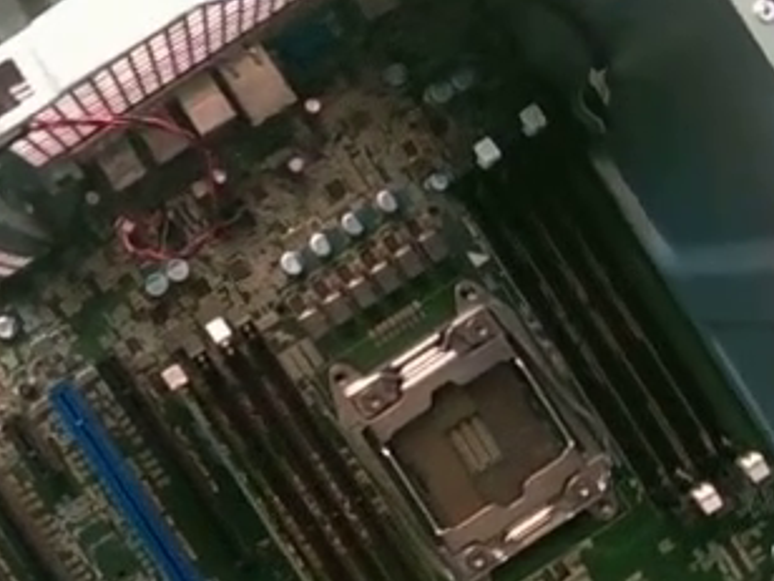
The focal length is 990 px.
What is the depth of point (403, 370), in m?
0.361
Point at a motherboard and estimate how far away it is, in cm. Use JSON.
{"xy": [345, 396], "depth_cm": 36.4}
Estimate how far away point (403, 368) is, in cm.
36.1
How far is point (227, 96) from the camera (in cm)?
33.9
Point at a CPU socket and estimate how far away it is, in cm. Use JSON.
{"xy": [476, 426], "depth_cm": 36.4}
